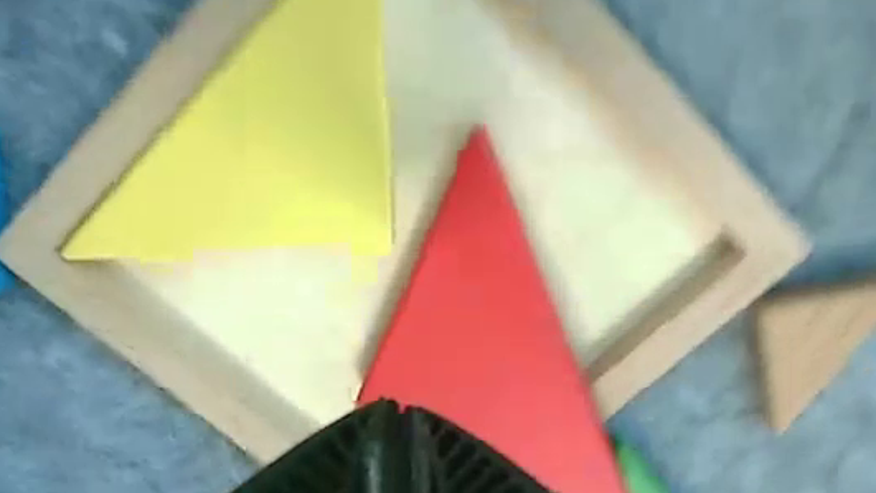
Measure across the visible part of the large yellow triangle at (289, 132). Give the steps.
Actual size ~ 4.3 cm
Edge pixels: (218, 71), (392, 220)
Size in pixels = sqrt((392 - 218)**2 + (220 - 71)**2) = 229 px
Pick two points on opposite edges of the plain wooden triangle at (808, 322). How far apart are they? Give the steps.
Actual size ~ 2.2 cm
Edge pixels: (774, 291), (849, 358)
Size in pixels = sqrt((849 - 774)**2 + (358 - 291)**2) = 101 px
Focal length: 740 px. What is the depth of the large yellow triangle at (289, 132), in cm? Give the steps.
Distance from the camera = focal length * actual size / size in pixels = 740 * 4.3 / 229 = 13.9 cm
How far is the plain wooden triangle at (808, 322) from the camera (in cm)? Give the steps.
Distance from the camera = focal length * actual size / size in pixels = 740 * 2.2 / 101 = 16.1 cm
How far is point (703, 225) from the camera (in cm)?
15.9
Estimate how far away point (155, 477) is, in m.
0.181
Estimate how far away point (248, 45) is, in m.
0.140
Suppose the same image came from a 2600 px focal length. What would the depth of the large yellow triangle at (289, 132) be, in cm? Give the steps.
Distance from the camera = focal length * actual size / size in pixels = 2600 * 4.3 / 229 = 48.8 cm
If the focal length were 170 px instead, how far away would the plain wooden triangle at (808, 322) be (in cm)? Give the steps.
Distance from the camera = focal length * actual size / size in pixels = 170 * 2.2 / 101 = 3.7 cm
